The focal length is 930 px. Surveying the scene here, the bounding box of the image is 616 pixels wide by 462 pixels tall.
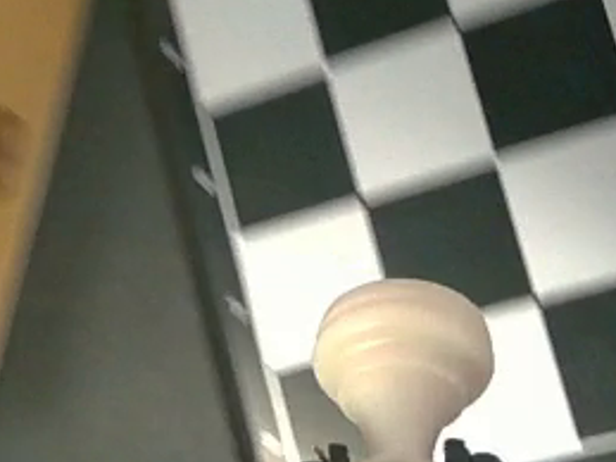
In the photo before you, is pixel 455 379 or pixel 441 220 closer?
pixel 455 379

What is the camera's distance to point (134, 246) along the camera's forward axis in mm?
248

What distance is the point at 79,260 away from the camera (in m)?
0.254

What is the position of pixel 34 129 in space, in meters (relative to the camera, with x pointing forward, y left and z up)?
(0.249, 0.072, 0.027)

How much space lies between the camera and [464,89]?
0.203 m

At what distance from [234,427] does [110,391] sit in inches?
1.70

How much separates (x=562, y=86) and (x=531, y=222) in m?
0.030

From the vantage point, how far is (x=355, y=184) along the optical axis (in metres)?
0.211

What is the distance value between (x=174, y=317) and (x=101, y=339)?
23 mm

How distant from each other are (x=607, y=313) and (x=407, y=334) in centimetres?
11.0

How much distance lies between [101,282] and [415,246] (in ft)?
0.297

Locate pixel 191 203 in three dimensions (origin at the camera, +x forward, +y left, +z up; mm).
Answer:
(226, 28, 7)

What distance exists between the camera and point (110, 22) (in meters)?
0.250

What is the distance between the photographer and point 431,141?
0.205 meters

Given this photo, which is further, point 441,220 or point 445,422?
point 441,220

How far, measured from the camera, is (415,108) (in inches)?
8.13

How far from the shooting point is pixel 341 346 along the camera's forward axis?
9.9 cm

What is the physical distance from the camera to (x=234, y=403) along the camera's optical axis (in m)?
0.225

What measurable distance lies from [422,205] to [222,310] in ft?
0.178

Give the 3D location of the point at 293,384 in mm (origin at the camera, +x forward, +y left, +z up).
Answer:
(217, 3, -35)
